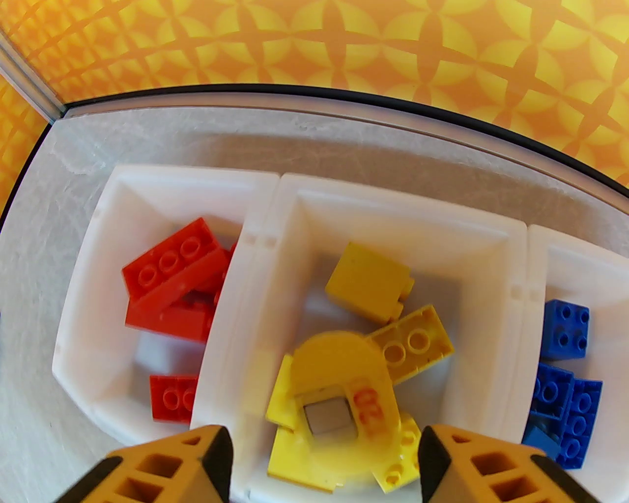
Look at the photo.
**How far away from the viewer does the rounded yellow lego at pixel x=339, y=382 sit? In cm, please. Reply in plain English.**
The distance from the camera to the rounded yellow lego at pixel x=339, y=382 is 13.4 cm.

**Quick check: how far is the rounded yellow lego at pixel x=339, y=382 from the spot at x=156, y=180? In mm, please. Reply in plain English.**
A string stretched from the rounded yellow lego at pixel x=339, y=382 to the spot at x=156, y=180 would measure 150 mm.

